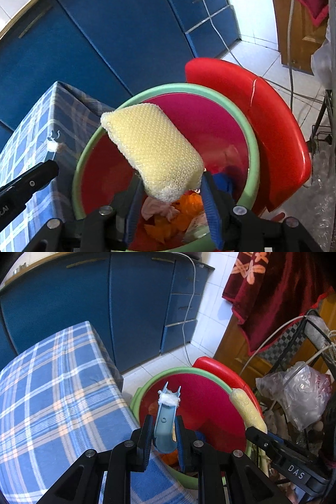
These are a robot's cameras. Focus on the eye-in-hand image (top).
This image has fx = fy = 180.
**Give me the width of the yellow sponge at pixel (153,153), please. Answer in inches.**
1.7

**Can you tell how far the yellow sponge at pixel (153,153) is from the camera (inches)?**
4.6

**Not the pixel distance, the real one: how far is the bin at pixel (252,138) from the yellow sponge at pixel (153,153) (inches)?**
4.7

